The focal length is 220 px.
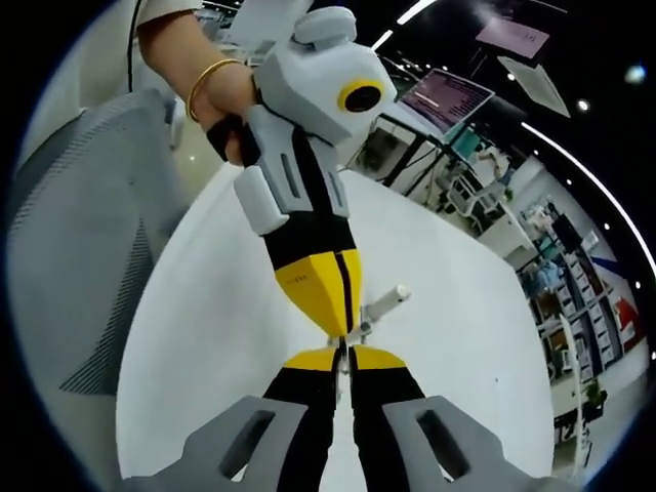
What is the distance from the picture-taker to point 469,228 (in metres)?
3.311

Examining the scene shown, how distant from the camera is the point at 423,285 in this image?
369 millimetres

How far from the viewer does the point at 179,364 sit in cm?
13.5

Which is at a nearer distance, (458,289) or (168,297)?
(168,297)

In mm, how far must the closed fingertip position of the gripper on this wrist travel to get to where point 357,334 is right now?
61

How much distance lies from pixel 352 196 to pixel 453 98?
496 mm

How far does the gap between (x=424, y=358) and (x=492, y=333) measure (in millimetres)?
277

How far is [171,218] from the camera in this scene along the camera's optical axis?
0.691ft

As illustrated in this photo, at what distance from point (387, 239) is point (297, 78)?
0.345 meters

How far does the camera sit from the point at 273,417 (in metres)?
0.049

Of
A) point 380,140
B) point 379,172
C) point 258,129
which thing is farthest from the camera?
point 379,172

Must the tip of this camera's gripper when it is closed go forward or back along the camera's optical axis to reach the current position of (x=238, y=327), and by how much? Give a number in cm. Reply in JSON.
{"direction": "forward", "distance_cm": 6.2}

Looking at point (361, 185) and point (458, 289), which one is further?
point (361, 185)

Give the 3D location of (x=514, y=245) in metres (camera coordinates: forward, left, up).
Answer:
(2.612, -2.769, 0.080)

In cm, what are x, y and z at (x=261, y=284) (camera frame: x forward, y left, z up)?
(23.0, 8.6, -3.8)

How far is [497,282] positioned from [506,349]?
266mm

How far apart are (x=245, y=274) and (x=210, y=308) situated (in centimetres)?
5.7

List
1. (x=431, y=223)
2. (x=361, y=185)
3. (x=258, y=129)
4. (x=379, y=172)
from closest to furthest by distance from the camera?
(x=258, y=129)
(x=361, y=185)
(x=431, y=223)
(x=379, y=172)

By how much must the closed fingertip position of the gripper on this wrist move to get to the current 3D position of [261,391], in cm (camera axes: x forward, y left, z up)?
(3.5, 7.5, -6.8)

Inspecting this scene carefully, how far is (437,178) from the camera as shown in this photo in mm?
2043

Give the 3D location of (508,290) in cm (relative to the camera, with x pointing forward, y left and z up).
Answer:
(61.6, -63.3, -14.9)

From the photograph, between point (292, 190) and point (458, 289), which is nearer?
point (292, 190)

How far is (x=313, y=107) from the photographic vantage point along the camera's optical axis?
0.332ft

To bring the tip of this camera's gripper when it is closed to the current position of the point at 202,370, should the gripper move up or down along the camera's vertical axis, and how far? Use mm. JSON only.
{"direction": "down", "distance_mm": 46}

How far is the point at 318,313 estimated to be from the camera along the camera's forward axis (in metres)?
0.101

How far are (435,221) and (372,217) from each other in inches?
10.20

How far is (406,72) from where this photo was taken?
136.00 inches
